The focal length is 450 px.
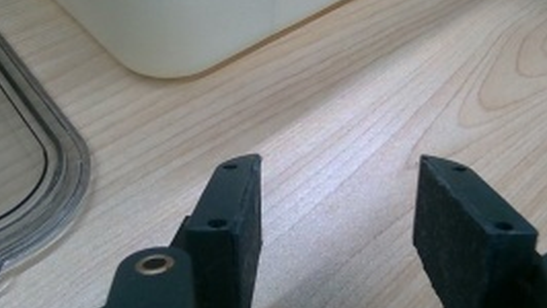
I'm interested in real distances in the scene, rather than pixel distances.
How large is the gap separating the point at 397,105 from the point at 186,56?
0.265 ft

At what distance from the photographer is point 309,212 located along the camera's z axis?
0.451 feet

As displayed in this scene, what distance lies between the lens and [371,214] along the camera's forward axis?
0.450ft

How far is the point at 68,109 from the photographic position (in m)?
0.17

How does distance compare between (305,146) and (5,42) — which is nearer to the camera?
(305,146)

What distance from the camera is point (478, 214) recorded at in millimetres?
72

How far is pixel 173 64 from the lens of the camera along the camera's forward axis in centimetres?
16.5

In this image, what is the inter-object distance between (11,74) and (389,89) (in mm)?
144

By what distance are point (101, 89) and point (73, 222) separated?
2.29 inches

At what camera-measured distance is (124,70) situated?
0.587ft

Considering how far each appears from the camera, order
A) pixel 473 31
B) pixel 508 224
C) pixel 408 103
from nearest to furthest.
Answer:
pixel 508 224 < pixel 408 103 < pixel 473 31

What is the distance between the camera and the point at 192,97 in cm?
17.0

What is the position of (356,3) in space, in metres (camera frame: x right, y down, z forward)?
(0.040, -0.072, 0.213)

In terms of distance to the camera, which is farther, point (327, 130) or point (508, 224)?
point (327, 130)

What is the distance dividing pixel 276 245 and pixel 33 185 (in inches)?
3.04

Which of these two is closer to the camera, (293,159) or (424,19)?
(293,159)

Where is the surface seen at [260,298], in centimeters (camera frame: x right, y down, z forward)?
(-0.4, 3.9, 12.0)

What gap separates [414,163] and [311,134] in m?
0.04

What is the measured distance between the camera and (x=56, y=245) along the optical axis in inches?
5.11

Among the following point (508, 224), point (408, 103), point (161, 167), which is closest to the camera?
point (508, 224)

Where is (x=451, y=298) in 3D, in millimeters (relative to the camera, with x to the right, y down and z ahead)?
(33, 27, 81)

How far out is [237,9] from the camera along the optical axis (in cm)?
16.4

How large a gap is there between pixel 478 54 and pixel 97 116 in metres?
0.16
